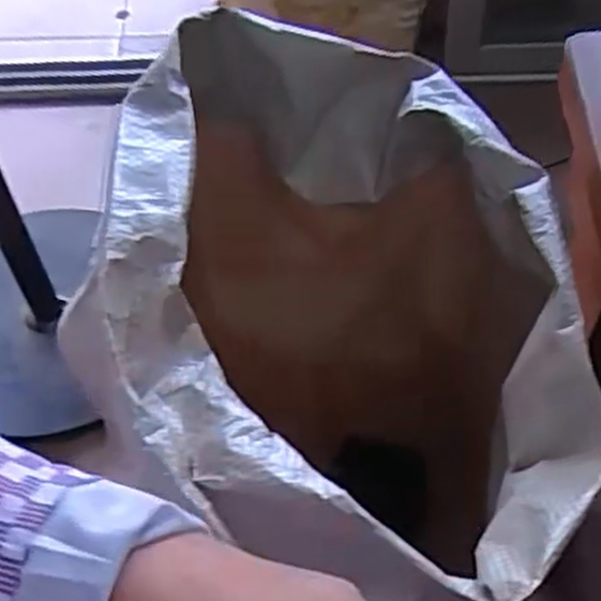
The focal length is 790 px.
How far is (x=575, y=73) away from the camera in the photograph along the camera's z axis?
0.482 metres

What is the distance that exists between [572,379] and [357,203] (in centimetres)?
23.4

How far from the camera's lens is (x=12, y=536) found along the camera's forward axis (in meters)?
0.266

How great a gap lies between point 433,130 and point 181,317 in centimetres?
21.6

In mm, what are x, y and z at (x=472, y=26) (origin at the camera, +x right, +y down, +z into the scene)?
(266, -410, 1243)

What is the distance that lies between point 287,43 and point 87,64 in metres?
0.921

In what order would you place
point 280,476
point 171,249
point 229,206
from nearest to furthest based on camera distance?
1. point 280,476
2. point 171,249
3. point 229,206

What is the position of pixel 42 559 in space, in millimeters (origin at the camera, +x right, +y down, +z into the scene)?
(-82, 84, 259)

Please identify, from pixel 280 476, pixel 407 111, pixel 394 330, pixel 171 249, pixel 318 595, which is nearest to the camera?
pixel 318 595

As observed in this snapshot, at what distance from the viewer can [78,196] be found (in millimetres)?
1430

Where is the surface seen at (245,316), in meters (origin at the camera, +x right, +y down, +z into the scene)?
(-0.051, 0.019, 0.809)

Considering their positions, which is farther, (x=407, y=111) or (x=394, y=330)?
(x=394, y=330)

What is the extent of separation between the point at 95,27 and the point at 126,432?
50.78 inches

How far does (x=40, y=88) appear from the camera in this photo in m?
1.383

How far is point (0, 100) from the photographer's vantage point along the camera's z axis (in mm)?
1376

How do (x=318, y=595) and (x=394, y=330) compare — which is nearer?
(x=318, y=595)

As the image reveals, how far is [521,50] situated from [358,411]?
0.719 meters

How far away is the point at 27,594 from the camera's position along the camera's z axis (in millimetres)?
257

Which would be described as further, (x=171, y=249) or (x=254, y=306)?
(x=254, y=306)

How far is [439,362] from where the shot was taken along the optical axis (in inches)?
31.19

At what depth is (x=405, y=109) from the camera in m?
0.548

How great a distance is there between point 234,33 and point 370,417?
45.5cm

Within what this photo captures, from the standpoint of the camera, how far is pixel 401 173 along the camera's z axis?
0.576 meters
